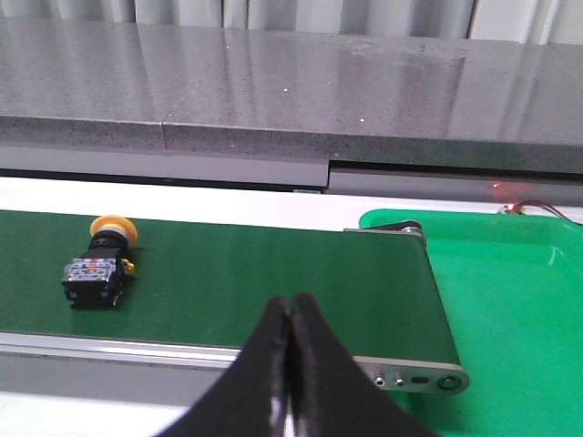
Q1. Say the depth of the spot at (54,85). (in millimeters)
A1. The camera is 701 mm from the spot at (54,85).

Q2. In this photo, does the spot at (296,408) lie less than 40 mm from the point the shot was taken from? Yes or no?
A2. No

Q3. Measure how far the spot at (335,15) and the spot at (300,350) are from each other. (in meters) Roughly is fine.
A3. My estimate is 1.09 m.

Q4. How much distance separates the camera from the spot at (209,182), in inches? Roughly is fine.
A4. The depth is 25 in.

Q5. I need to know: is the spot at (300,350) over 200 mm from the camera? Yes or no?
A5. No

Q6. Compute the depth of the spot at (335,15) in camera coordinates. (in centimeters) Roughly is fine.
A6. 106 cm or so.

